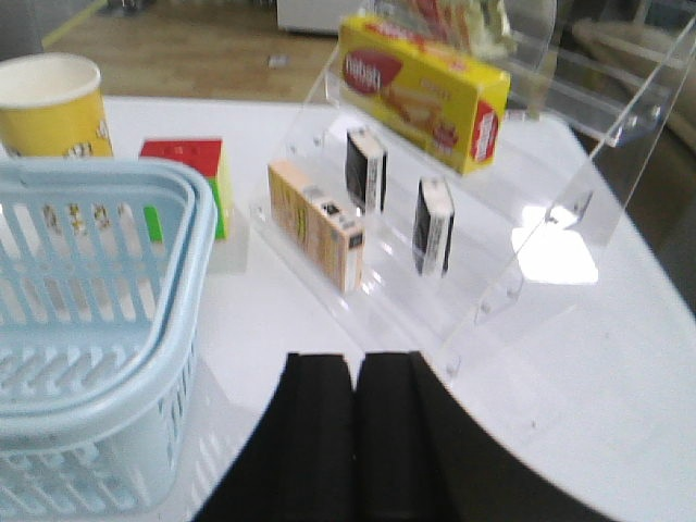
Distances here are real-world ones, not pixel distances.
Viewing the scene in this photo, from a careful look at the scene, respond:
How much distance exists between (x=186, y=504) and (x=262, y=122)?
1.925 feet

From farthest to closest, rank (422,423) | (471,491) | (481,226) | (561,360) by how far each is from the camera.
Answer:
(481,226), (561,360), (422,423), (471,491)

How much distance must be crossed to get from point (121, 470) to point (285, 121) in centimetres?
62.4

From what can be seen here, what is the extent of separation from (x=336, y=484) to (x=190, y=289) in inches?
9.81

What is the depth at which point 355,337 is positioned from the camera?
0.519 m

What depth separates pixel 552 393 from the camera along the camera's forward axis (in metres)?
0.481

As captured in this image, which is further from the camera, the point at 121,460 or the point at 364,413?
the point at 121,460

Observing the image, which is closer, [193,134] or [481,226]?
[481,226]

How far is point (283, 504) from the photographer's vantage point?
0.070 meters

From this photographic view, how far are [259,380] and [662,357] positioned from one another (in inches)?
15.00

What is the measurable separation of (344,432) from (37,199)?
39.5 centimetres

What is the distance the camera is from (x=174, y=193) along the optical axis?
39.8cm

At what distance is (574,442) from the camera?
445 mm

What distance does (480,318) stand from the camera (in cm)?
43.6

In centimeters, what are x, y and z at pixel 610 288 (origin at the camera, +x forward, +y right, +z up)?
(58.3, 28.7, -4.4)

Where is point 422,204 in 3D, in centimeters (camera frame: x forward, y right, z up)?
(45.1, 6.6, 3.7)

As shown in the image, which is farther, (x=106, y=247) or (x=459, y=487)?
(x=106, y=247)

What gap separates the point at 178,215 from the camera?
0.406 metres

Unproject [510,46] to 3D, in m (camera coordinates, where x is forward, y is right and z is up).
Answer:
(0.472, 0.145, 0.177)

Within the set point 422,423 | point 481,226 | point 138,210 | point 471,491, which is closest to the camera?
point 471,491

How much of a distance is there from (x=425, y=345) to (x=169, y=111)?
0.574 m

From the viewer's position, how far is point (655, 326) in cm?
54.3

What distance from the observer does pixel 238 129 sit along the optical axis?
81.7cm
